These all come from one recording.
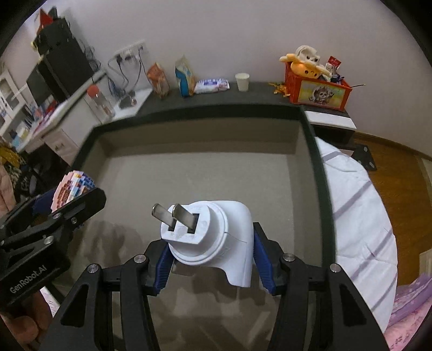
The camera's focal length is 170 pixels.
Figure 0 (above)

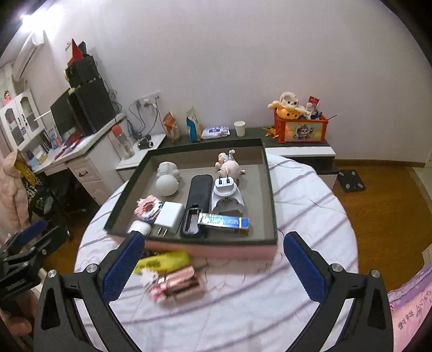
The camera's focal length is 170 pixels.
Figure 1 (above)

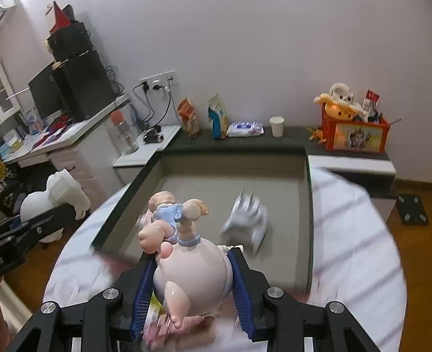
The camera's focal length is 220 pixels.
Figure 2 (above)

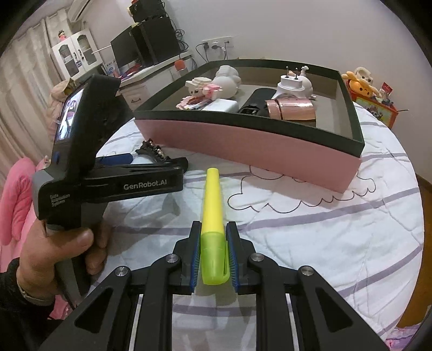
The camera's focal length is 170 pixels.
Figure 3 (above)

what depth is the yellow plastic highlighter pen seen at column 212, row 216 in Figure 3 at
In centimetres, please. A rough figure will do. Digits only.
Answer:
12
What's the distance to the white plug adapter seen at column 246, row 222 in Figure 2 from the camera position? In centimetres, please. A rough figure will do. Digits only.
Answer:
25
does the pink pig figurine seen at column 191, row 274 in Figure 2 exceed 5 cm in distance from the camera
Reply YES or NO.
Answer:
YES
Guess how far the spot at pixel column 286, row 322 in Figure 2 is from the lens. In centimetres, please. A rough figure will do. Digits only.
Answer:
6
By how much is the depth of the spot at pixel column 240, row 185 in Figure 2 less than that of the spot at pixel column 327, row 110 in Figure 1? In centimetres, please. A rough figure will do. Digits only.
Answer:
58
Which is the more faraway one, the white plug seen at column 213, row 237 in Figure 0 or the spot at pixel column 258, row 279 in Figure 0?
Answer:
spot at pixel column 258, row 279 in Figure 0
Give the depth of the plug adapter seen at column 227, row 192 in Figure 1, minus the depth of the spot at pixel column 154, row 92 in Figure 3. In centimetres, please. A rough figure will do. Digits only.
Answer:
-65
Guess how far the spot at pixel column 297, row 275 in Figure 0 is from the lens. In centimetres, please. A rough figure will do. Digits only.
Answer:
6
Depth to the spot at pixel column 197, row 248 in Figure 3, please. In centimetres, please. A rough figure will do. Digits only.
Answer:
9
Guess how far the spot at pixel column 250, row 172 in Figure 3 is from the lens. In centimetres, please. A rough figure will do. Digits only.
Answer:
17
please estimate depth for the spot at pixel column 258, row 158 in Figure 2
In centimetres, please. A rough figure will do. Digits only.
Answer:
36
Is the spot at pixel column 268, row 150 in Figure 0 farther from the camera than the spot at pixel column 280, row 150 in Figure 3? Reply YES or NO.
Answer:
YES
